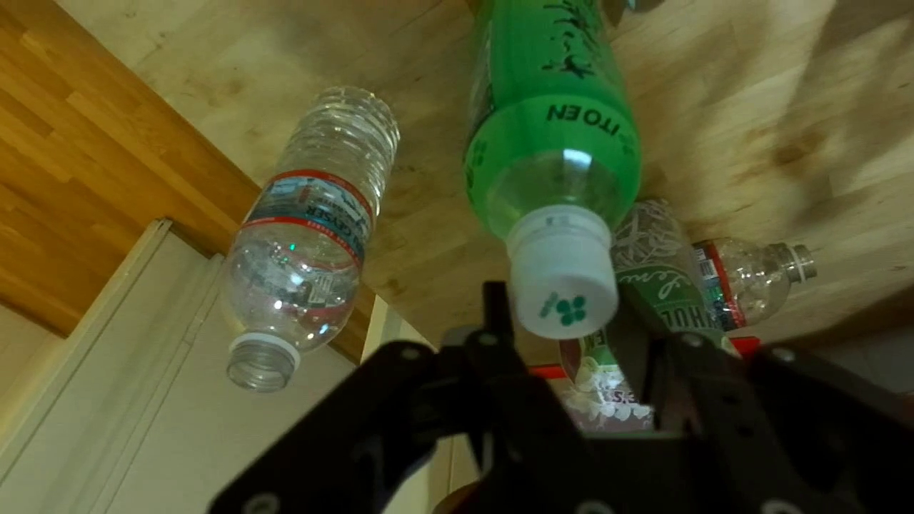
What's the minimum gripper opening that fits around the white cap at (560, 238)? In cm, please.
2.8
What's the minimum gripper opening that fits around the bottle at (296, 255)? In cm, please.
5.6
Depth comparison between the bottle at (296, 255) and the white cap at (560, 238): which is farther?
bottle
